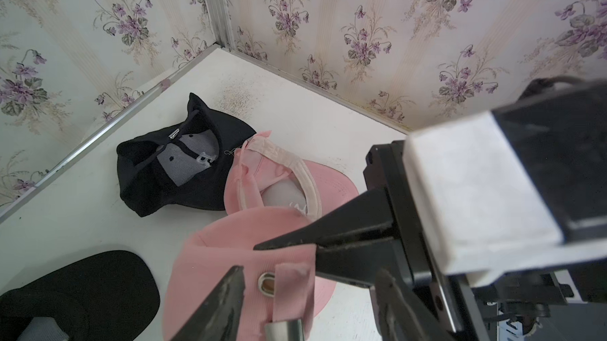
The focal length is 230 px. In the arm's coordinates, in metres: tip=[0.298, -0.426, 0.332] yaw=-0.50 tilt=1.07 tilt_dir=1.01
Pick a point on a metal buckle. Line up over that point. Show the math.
Metal buckle: at (285, 334)
Where the gripper would land: (308, 280)
Error right in the image ≈ -0.010 m
Error up in the image ≈ -0.020 m
Image right, in the arm's axes = (cos(yaw), sin(yaw)) = (cos(-0.50), sin(-0.50)) = (0.878, -0.479)
Image up, in the arm's axes = (-sin(yaw), cos(yaw)) = (0.479, 0.878)
Move = error right × image right + error up × image up = -0.010 × (0.878, -0.479) + (-0.020) × (0.479, 0.878) = (-0.018, -0.013) m
New position = tip + move = (0.298, -0.426) + (-0.018, -0.013) = (0.280, -0.439) m
Length of the move = √((-0.018)² + (-0.013)²) = 0.022 m
Already lined up (within 0.02 m)? 0.022 ≥ 0.02, so no
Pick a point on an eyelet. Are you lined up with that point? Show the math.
Eyelet: at (267, 282)
Where the gripper would land: (308, 280)
Error right in the image ≈ -0.020 m
Error up in the image ≈ 0.001 m
Image right, in the arm's axes = (cos(yaw), sin(yaw)) = (cos(-0.50), sin(-0.50)) = (0.878, -0.479)
Image up, in the arm's axes = (-sin(yaw), cos(yaw)) = (0.479, 0.878)
Move = error right × image right + error up × image up = -0.020 × (0.878, -0.479) + 0.001 × (0.479, 0.878) = (-0.017, 0.010) m
New position = tip + move = (0.298, -0.426) + (-0.017, 0.010) = (0.281, -0.416) m
Length of the move = √((-0.017)² + 0.010²) = 0.01972 m
Lined up (within 0.02 m)? 0.01972 < 0.02, so yes
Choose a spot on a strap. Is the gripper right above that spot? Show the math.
Strap: at (295, 290)
Where the gripper would land: (308, 280)
Error right in the image ≈ -0.006 m
Error up in the image ≈ -0.003 m
Image right, in the arm's axes = (cos(yaw), sin(yaw)) = (cos(-0.50), sin(-0.50)) = (0.878, -0.479)
Image up, in the arm's axes = (-sin(yaw), cos(yaw)) = (0.479, 0.878)
Move = error right × image right + error up × image up = -0.006 × (0.878, -0.479) + (-0.003) × (0.479, 0.878) = (-0.007, 0.000) m
New position = tip + move = (0.298, -0.426) + (-0.007, 0.000) = (0.291, -0.426) m
Length of the move = √((-0.007)² + 0.000²) = 0.007 m
Lined up (within 0.02 m)? 0.007 < 0.02, so yes
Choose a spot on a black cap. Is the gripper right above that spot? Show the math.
Black cap: at (150, 175)
Where the gripper would land: (308, 280)
Error right in the image ≈ -0.269 m
Error up in the image ≈ 0.184 m
Image right, in the arm's axes = (cos(yaw), sin(yaw)) = (cos(-0.50), sin(-0.50)) = (0.878, -0.479)
Image up, in the arm's axes = (-sin(yaw), cos(yaw)) = (0.479, 0.878)
Move = error right × image right + error up × image up = -0.269 × (0.878, -0.479) + 0.184 × (0.479, 0.878) = (-0.148, 0.290) m
New position = tip + move = (0.298, -0.426) + (-0.148, 0.290) = (0.150, -0.136) m
Length of the move = √((-0.148)² + 0.290²) = 0.326 m
Lined up (within 0.02 m)? 0.326 ≥ 0.02, so no
